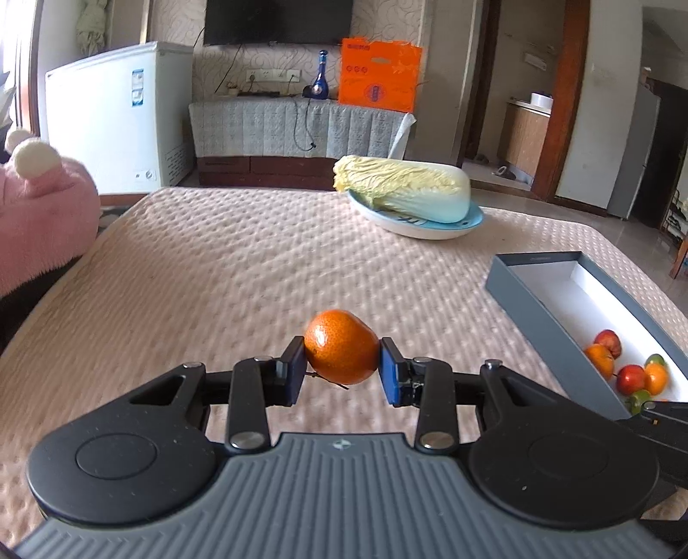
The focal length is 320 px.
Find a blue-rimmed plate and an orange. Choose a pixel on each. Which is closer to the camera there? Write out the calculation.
Blue-rimmed plate: pixel (407, 225), depth ≈ 37.9 cm
Orange: pixel (342, 350), depth ≈ 13.2 cm
Compare the depths: 13.2 < 37.9
Closer to the camera: orange
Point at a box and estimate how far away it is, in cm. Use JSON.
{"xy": [381, 72], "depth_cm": 142.2}
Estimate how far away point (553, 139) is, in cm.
212.8
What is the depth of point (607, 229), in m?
2.166
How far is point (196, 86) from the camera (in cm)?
171.3
